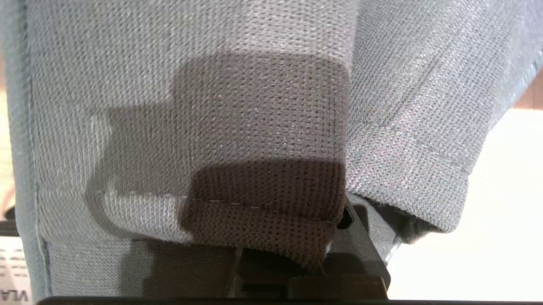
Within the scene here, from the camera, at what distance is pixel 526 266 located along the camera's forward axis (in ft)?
1.840

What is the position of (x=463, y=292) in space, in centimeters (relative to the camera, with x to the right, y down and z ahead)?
(39.1, 28.6, 55.8)

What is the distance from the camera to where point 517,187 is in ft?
1.864

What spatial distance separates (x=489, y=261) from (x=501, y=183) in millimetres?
164

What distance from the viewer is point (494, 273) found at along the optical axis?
0.561 metres

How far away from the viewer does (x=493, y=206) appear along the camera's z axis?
56.7 centimetres

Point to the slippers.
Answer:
(262,127)

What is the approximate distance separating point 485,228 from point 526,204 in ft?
0.328

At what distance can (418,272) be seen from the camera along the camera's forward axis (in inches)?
22.12

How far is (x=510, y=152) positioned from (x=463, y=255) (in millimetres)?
239

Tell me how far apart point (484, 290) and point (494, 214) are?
16.0cm

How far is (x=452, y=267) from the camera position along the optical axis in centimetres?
56.2

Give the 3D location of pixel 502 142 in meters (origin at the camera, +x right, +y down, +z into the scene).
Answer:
(0.485, -0.024, 0.573)

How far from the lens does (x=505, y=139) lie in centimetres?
57.3

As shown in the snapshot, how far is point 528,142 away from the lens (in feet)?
1.877
